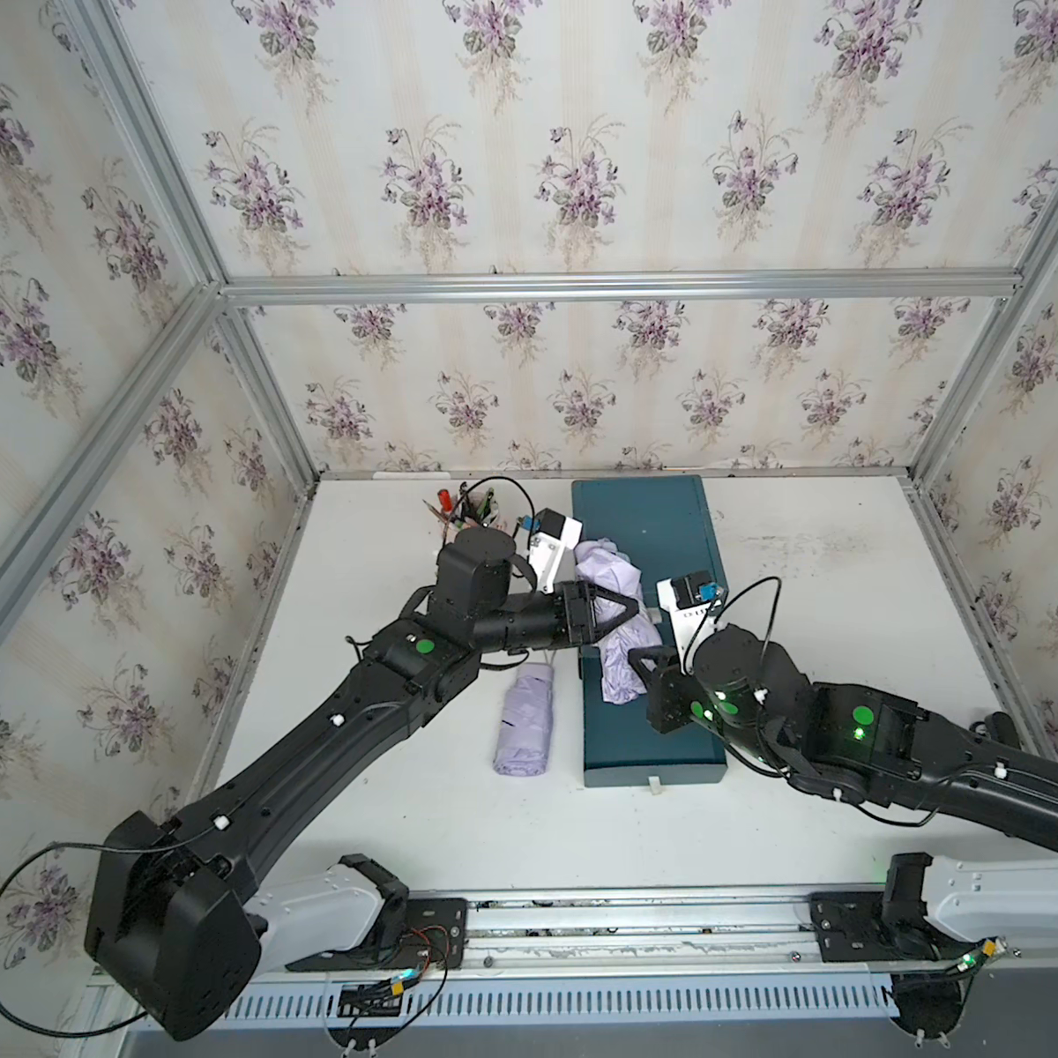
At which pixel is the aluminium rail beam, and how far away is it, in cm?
(704, 934), 76.1 cm
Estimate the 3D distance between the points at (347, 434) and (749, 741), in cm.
95.4
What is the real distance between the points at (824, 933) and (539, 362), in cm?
90.6
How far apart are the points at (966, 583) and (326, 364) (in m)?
1.168
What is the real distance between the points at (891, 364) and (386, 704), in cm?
99.6
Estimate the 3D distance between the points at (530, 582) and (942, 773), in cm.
35.8
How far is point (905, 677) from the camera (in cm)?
96.8
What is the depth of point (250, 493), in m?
1.088
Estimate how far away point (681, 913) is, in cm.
76.6
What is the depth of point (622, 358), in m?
1.097
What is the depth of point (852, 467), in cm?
128.4
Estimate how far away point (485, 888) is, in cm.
78.2
